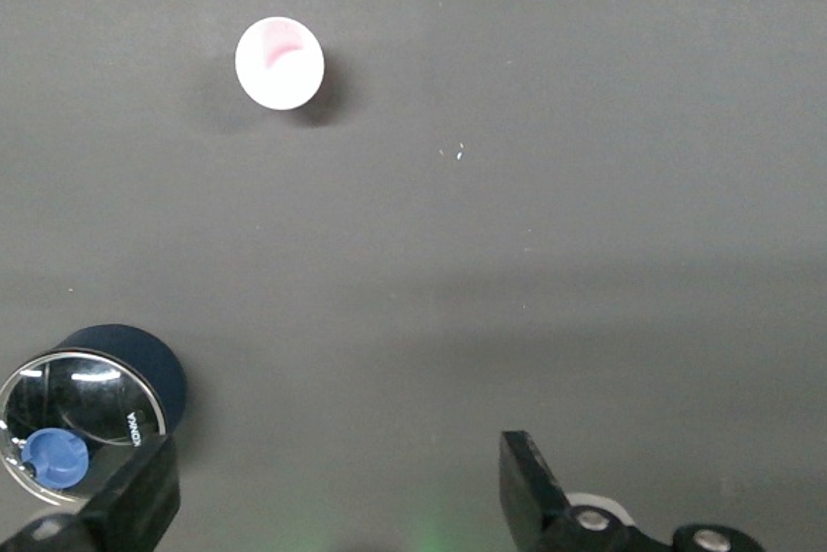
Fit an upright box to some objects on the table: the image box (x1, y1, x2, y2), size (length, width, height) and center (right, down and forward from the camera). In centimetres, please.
white cup: [235, 17, 325, 110]; [7.8, 7.6, 7.0]; [-12.0, -19.7, 50.7] cm

